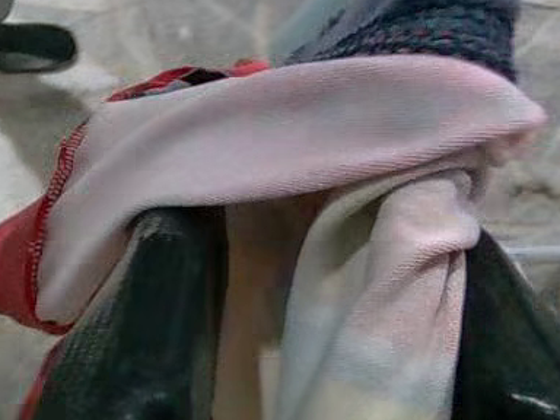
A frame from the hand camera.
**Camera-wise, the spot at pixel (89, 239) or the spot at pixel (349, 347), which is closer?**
the spot at pixel (349, 347)

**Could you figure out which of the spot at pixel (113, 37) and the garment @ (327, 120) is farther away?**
the spot at pixel (113, 37)

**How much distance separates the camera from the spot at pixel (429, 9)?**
3.2 in

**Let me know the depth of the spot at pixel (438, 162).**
2.7 in

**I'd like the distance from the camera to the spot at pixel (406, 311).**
2.5 in

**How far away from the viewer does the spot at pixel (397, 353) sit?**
2.5 in

